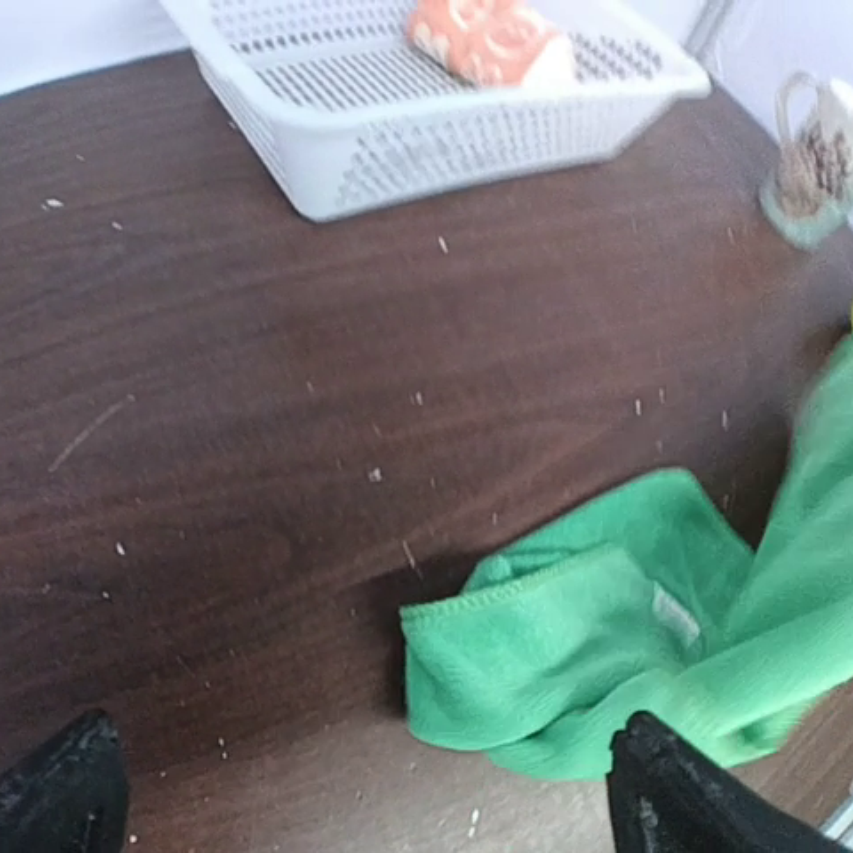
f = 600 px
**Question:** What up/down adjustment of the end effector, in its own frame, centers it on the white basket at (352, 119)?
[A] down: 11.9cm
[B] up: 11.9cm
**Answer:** [B] up: 11.9cm

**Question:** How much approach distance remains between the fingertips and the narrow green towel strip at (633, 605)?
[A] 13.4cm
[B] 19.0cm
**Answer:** [A] 13.4cm

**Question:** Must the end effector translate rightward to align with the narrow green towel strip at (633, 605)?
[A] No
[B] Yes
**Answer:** [B] Yes

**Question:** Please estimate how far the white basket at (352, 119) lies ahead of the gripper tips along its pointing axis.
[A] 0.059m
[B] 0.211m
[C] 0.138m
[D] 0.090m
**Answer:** [B] 0.211m

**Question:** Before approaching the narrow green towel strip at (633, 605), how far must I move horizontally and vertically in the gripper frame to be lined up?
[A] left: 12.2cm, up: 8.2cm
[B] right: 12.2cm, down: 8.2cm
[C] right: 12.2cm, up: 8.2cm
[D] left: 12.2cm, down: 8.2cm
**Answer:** [B] right: 12.2cm, down: 8.2cm

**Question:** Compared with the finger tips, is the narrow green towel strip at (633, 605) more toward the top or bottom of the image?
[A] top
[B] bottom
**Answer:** [A] top

